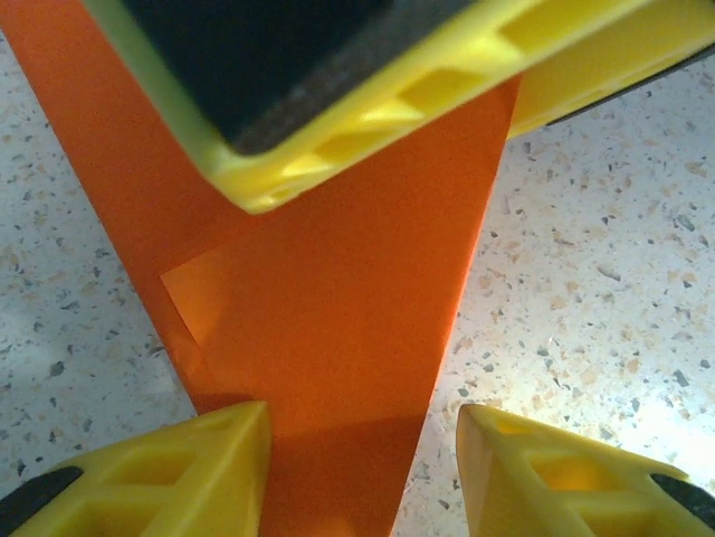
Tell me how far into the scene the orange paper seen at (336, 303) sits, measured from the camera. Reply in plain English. 10.6 centimetres or so.
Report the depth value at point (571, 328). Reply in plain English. Somewhere near 10.9 centimetres.
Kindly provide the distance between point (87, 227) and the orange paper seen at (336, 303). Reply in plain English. Somewhere around 7.1 centimetres.
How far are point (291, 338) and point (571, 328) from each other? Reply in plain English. About 7.0 centimetres.
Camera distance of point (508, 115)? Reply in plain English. It's about 8.8 centimetres away.
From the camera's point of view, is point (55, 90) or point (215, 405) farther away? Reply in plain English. My answer is point (55, 90).
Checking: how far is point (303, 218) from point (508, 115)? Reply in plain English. Somewhere around 5.2 centimetres.
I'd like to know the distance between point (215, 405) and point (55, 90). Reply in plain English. ~10.1 centimetres
